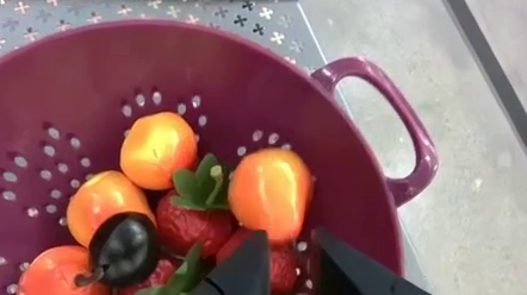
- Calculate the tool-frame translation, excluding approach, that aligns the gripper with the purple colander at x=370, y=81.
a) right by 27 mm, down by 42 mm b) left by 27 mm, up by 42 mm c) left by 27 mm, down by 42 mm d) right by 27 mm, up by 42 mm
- d
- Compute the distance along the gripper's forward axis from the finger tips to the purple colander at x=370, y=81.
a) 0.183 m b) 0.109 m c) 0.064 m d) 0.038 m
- d
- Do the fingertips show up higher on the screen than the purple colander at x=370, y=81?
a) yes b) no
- b
